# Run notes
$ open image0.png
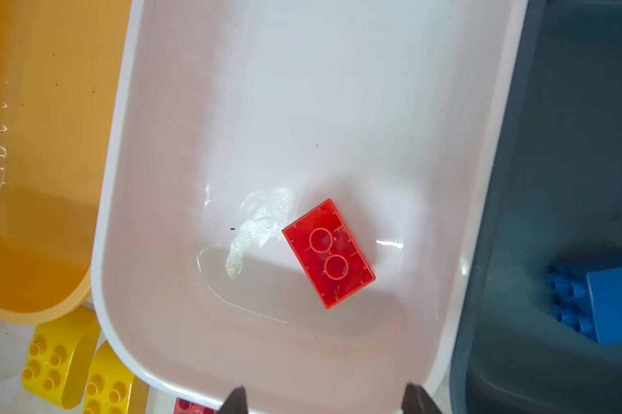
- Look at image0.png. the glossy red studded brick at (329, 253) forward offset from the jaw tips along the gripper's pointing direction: 92 mm
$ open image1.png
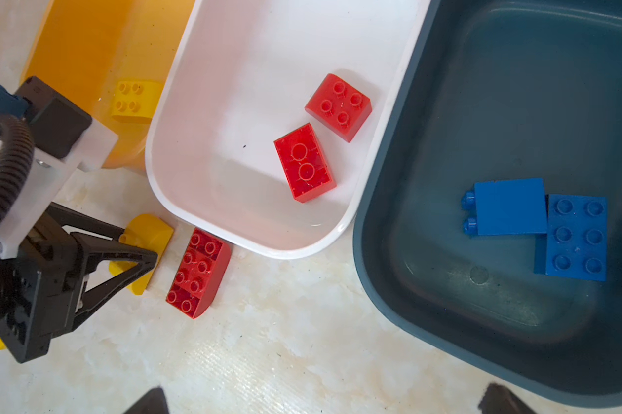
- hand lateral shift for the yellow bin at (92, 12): 221 mm to the left
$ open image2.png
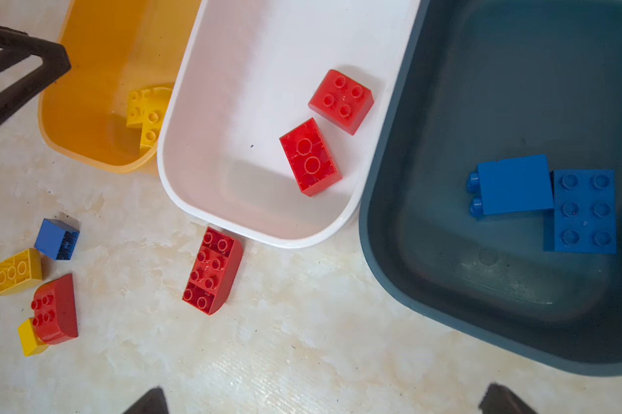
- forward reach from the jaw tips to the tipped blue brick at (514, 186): 126 mm
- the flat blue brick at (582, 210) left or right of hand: Right
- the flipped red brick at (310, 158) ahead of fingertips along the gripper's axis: 190 mm
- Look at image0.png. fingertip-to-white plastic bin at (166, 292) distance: 131 mm
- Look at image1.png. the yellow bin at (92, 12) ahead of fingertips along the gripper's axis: 309 mm
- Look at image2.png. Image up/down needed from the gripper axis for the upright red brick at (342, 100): Up
